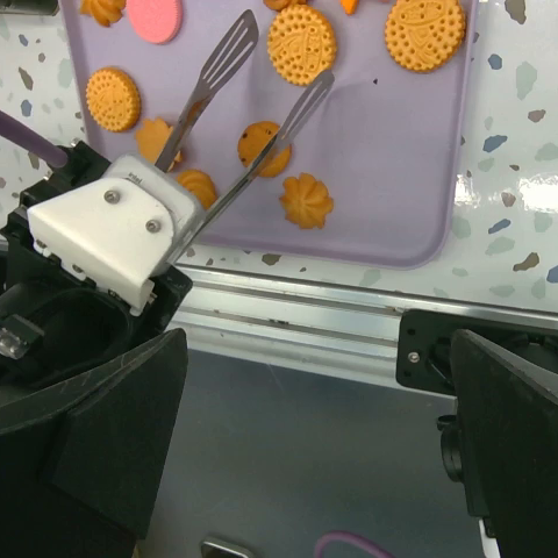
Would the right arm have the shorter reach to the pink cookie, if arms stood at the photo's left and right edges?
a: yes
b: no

b: no

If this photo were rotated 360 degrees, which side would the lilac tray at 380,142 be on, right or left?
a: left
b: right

b: right

